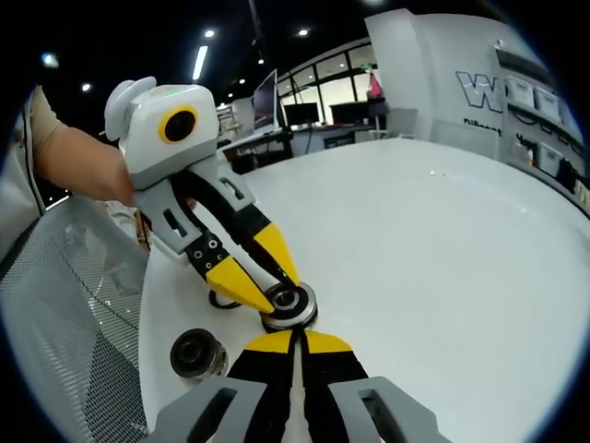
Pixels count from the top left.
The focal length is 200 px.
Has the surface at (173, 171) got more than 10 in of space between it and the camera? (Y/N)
N

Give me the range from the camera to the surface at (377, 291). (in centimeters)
14.7 cm

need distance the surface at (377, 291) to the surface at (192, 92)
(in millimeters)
201 mm

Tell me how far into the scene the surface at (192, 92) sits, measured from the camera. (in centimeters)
8.6 cm

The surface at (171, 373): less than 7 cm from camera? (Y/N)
N

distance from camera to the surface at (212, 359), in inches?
3.9 in

